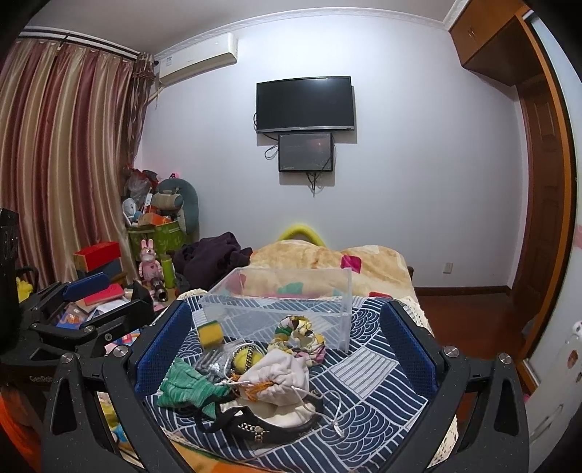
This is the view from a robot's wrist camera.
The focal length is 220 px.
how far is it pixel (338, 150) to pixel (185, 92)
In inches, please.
About 61.3in.
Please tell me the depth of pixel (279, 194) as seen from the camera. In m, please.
1.730m, roughly.
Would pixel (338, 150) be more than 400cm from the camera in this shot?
no
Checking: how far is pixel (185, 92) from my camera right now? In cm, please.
It's 167.1cm away.
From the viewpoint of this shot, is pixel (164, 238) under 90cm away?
no
